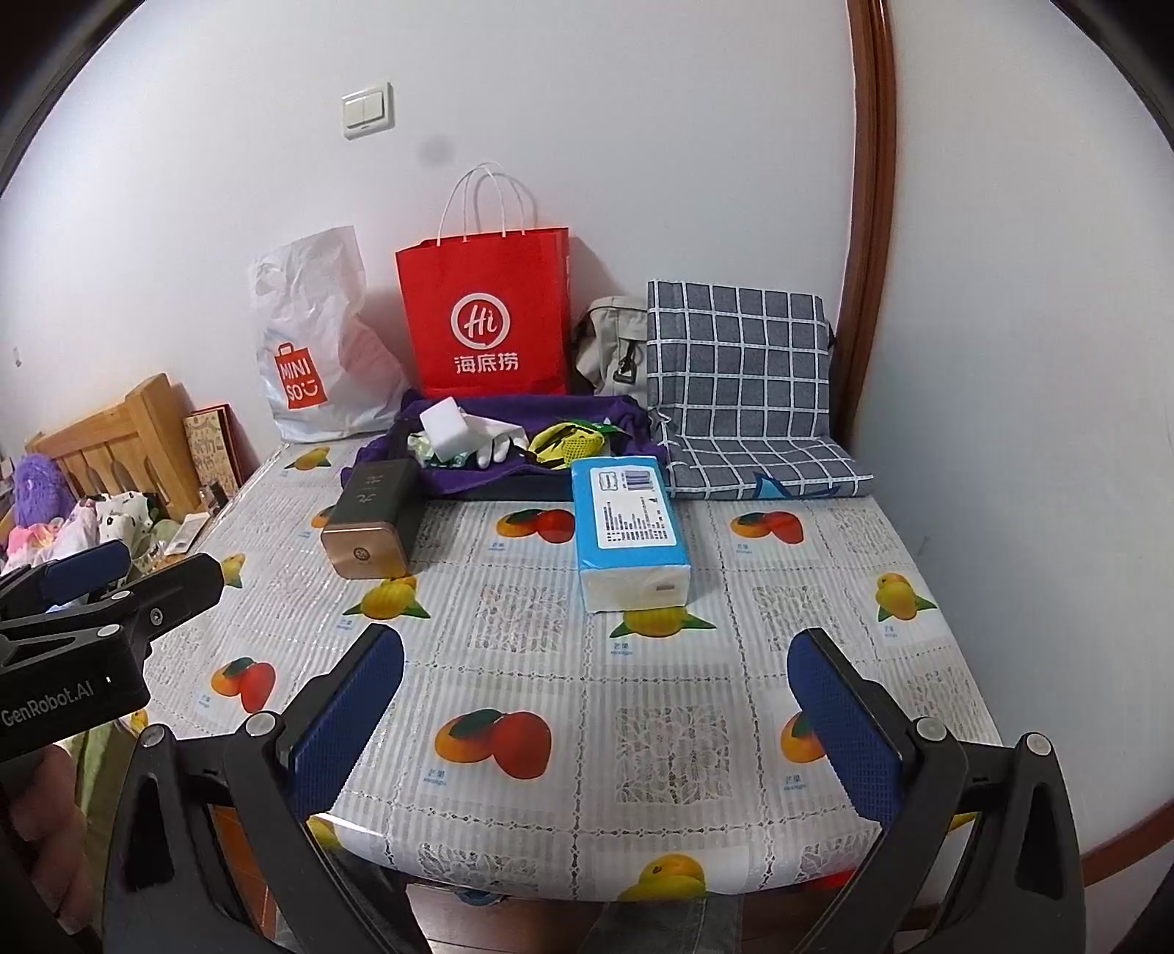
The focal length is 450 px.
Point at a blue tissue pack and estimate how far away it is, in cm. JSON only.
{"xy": [629, 544], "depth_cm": 36.5}
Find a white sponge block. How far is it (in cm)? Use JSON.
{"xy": [450, 435], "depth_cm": 51.1}
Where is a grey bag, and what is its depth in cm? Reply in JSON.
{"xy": [613, 326], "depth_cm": 61.5}
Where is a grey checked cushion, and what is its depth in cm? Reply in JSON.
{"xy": [739, 362], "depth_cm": 57.3}
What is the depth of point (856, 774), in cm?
6.7
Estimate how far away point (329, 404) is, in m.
0.574
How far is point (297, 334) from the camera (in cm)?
49.9
